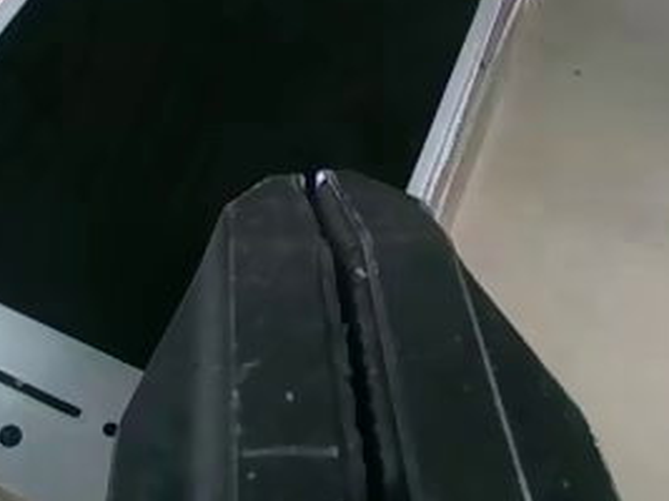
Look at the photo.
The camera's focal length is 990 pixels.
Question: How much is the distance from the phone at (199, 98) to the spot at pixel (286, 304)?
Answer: 4.9 centimeters

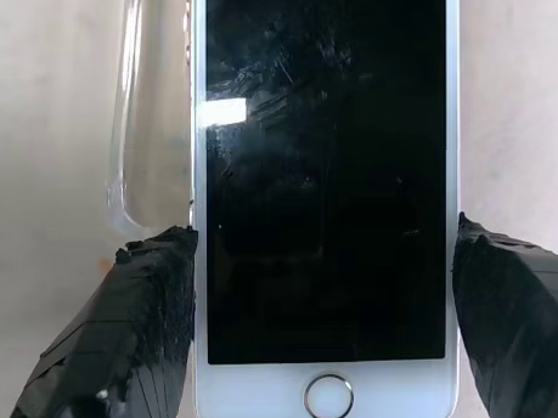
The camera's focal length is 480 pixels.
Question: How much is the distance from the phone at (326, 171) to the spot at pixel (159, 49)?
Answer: 4.4 centimeters

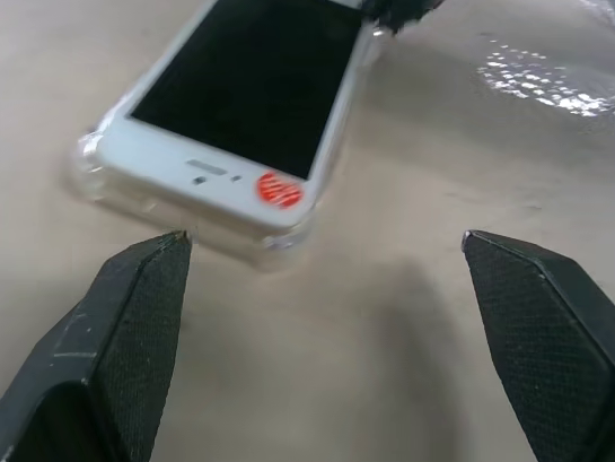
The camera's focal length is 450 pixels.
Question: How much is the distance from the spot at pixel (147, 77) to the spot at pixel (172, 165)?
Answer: 3.4 centimeters

